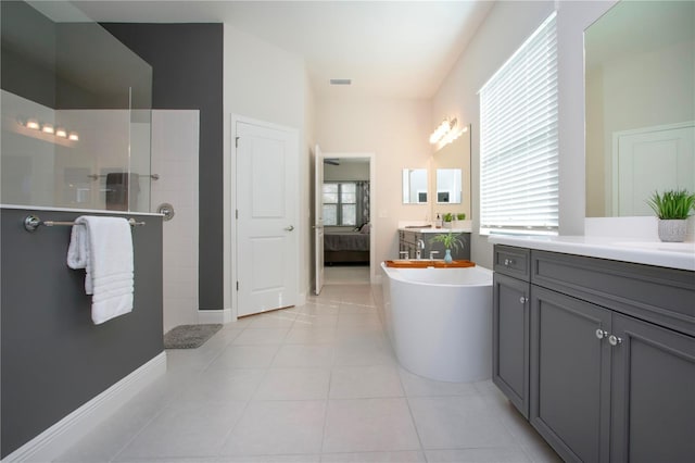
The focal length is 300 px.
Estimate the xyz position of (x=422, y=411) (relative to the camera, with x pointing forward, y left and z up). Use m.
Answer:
(1.55, -0.38, -0.92)

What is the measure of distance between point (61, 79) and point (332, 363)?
334cm

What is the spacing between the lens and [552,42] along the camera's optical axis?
1961 millimetres

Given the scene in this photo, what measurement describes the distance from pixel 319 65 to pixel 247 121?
1.36 m

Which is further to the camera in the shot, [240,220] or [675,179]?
[240,220]

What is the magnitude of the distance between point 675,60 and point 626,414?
131 cm

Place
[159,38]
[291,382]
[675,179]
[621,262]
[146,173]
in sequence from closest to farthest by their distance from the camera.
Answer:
[621,262]
[675,179]
[291,382]
[146,173]
[159,38]

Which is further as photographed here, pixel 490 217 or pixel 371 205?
pixel 371 205

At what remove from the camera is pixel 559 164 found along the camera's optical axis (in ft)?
6.25

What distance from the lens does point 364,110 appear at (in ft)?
16.0

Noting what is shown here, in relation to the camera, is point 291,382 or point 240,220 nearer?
point 291,382

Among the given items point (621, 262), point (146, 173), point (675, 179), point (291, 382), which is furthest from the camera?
point (146, 173)

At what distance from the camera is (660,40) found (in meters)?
1.23

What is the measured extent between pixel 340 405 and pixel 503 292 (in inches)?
40.3

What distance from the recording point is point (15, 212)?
1135mm

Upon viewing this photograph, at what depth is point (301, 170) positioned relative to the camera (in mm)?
3689

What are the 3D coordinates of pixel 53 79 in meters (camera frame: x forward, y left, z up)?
(2.65, 2.56, 1.32)

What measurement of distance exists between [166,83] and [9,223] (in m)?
2.48

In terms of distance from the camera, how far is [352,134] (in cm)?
487

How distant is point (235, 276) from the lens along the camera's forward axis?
3119 mm

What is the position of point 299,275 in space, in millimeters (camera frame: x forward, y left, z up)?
(3613, 574, -522)

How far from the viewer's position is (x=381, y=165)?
4.90 metres

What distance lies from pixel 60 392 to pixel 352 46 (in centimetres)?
370
